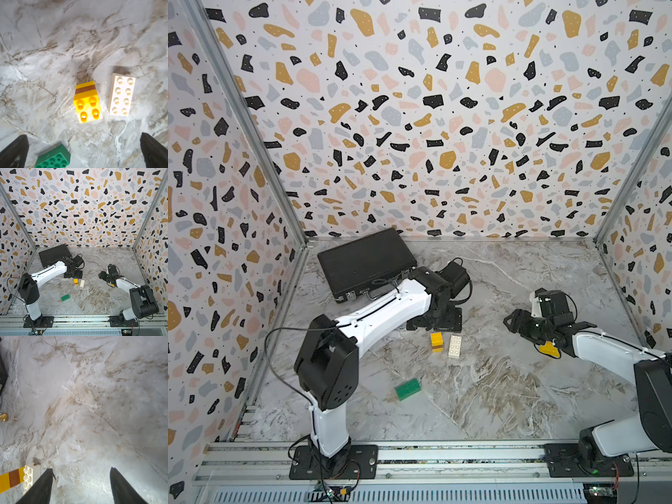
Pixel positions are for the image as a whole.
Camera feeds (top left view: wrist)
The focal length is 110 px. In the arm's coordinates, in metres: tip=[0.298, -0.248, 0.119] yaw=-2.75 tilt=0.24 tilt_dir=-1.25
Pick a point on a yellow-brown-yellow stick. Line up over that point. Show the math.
Yellow-brown-yellow stick: at (88, 102)
Going straight down, the gripper lands at: (83, 107)
Offset right in the image: about 0.007 m
Offset up in the image: about 0.007 m
Image right, in the arm's axes = (cos(yaw), sin(yaw)) = (cos(-2.75), sin(-2.75)) = (-0.924, -0.382)
Image up, in the arm's axes = (-sin(yaw), cos(yaw)) = (0.382, -0.924)
Move = offset right * image right + offset up * image up = 0.007 * (-0.924, -0.382) + 0.007 * (0.382, -0.924) = (-0.004, -0.009) m
Goal = tip + move = (0.298, -0.248) + (-0.004, -0.009) = (0.294, -0.257) m
Length of the move = sqrt((-0.004)^2 + (-0.009)^2) = 0.010 m
Lined up before moving (within 0.02 m)? 0.010 < 0.02, so yes
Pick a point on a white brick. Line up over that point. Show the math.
White brick: at (122, 94)
Going straight down, the gripper lands at: (83, 107)
Offset right in the image: about 0.063 m
Offset up in the image: about 0.001 m
Image right, in the arm's axes = (cos(yaw), sin(yaw)) = (cos(-2.75), sin(-2.75)) = (-0.924, -0.382)
Image up, in the arm's axes = (-sin(yaw), cos(yaw)) = (0.382, -0.924)
Move = offset right * image right + offset up * image up = 0.063 * (-0.924, -0.382) + 0.001 * (0.382, -0.924) = (-0.058, -0.025) m
Goal = tip + move = (0.298, -0.248) + (-0.058, -0.025) = (0.240, -0.273) m
Length of the move = sqrt((-0.058)^2 + (-0.025)^2) = 0.063 m
Lined up before moving (within 0.02 m)? 0.063 >= 0.02, so no
